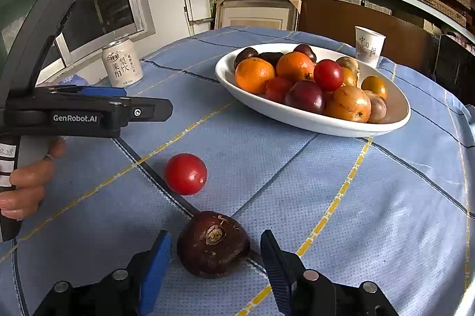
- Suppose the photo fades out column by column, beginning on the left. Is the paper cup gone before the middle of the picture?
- No.
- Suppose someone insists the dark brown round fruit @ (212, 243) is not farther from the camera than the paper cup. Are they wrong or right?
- Right.
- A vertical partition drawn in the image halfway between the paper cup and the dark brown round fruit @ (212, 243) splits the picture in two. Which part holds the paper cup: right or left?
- Right.
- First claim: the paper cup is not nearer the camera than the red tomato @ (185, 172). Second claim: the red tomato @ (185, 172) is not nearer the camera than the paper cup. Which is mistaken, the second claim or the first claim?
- The second claim.
